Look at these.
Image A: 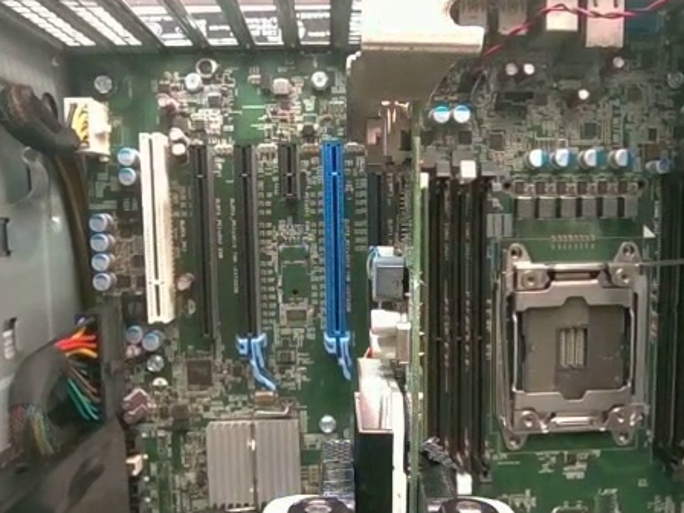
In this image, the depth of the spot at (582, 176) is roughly 28.8cm.
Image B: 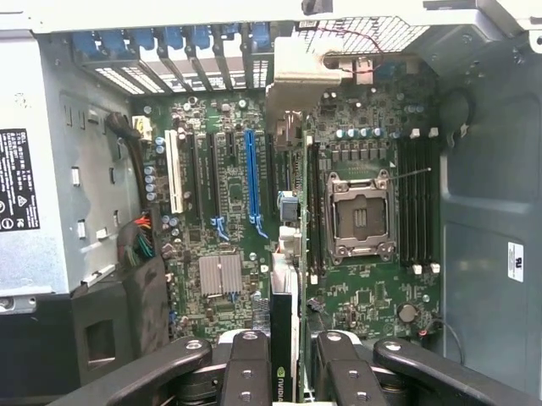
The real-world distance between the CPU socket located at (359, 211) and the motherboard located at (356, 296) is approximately 9.8cm.
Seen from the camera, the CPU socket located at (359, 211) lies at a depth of 36.6cm.
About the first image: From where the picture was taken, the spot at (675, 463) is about 28.3cm away.
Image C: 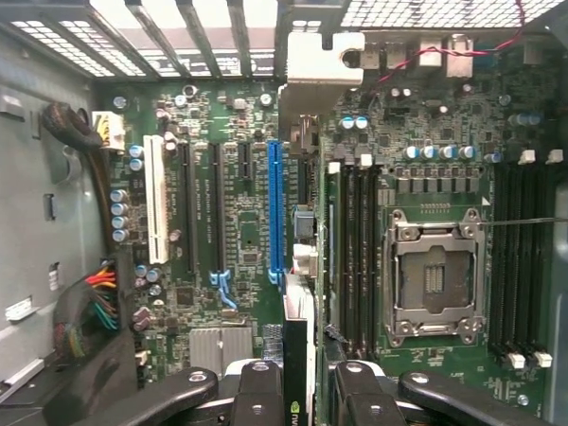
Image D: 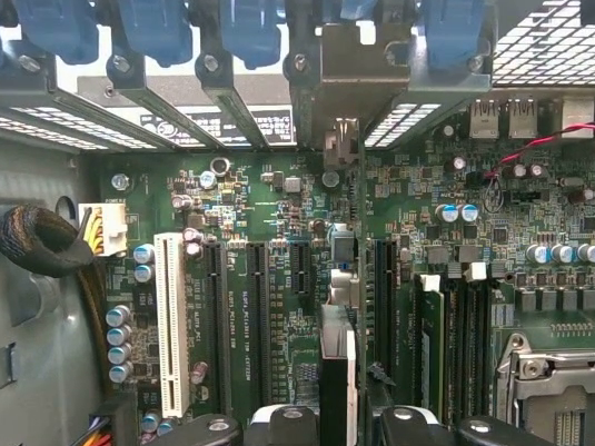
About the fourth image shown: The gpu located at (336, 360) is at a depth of 13.2cm.
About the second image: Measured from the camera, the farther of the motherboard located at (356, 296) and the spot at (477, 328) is the motherboard located at (356, 296).
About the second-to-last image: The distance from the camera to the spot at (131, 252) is 26.0cm.
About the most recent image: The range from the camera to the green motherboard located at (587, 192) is 19.7cm.
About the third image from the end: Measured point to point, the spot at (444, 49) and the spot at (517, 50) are 5.7cm apart.
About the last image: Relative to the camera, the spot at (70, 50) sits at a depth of 9.6cm.
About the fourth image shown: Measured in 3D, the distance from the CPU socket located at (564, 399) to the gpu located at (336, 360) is 15.4cm.
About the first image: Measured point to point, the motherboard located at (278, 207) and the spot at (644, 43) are 19.1cm apart.
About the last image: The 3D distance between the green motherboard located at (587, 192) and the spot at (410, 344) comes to 10.9cm.
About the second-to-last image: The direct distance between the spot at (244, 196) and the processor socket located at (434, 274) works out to 14.9cm.
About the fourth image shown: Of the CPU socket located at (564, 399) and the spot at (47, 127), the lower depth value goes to the spot at (47, 127).
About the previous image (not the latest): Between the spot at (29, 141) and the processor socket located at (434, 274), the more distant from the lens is the processor socket located at (434, 274).
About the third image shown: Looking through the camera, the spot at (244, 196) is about 26.4cm away.
